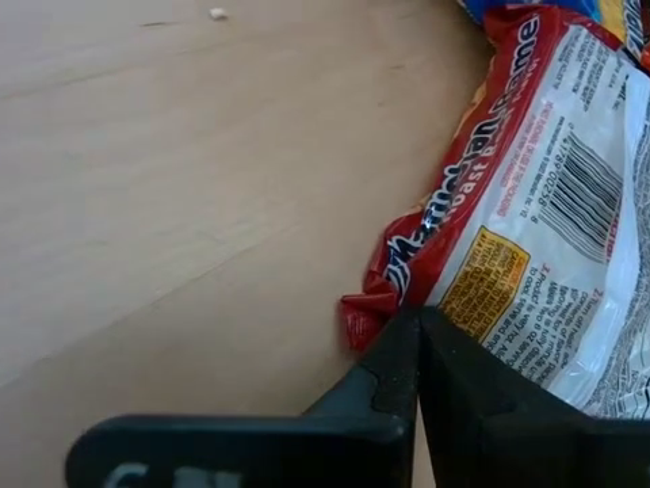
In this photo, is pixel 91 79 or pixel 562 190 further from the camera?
pixel 562 190

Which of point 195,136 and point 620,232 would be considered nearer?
point 195,136

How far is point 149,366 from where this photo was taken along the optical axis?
0.261 ft

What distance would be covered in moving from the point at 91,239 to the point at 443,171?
0.080m

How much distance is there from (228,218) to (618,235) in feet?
0.345

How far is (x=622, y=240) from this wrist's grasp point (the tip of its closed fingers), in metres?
0.067

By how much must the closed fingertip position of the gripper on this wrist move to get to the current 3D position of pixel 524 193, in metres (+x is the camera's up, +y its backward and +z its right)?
(0.034, -0.001, 0.030)

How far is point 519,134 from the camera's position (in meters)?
0.112

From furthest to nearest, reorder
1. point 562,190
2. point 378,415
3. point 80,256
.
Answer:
point 562,190
point 80,256
point 378,415

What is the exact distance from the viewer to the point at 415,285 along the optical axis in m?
0.102

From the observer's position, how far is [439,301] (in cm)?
10.0

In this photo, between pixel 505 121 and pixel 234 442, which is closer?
pixel 234 442

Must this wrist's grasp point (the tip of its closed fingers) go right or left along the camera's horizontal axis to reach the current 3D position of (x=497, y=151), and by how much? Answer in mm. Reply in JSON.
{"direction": "right", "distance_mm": 23}

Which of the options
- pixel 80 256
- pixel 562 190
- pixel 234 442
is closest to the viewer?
pixel 234 442

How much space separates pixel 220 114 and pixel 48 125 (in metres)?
0.029

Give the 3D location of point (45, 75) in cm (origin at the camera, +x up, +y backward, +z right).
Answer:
(2.9, -8.1, -4.8)

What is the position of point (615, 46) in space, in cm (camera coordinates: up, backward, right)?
(6.2, -12.7, 9.0)

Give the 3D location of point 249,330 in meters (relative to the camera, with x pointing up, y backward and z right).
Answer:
(-0.017, -0.087, -0.014)

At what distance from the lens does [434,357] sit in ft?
0.264

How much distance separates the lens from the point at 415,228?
0.107 metres

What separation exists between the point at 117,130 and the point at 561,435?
8.5cm

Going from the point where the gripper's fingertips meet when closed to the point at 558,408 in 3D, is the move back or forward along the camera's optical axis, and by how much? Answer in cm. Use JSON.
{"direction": "back", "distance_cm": 5.0}

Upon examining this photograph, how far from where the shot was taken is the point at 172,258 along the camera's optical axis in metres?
0.084

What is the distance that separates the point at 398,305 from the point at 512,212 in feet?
0.129

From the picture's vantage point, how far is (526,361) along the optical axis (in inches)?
3.97

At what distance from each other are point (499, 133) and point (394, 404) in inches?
3.21

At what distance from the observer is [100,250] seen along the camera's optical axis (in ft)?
0.262
